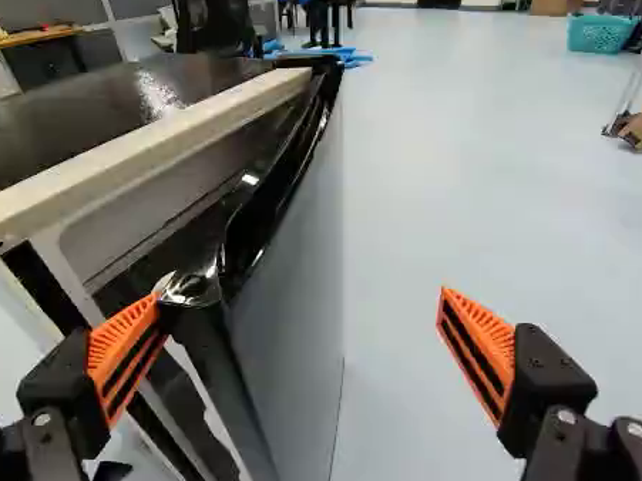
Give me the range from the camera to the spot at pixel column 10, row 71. It's roughly 226.6 centimetres from the lens.
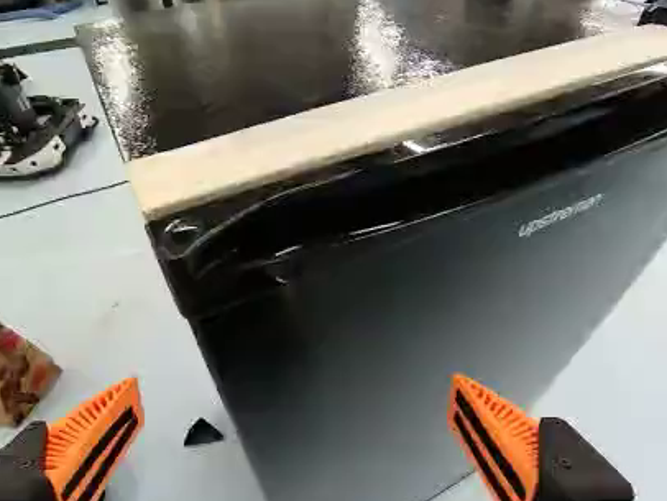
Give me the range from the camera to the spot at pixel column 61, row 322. It's roughly 106.3 centimetres from the lens.
